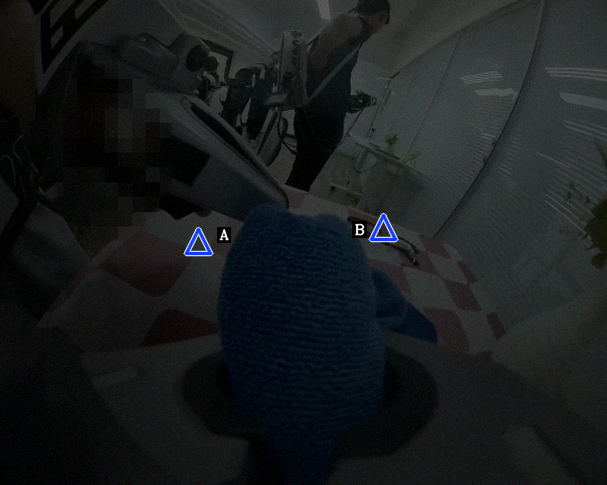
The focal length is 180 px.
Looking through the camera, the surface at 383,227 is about 0.34 m away.
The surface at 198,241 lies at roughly 0.18 m from the camera.
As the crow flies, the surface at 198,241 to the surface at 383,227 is 0.32 m.
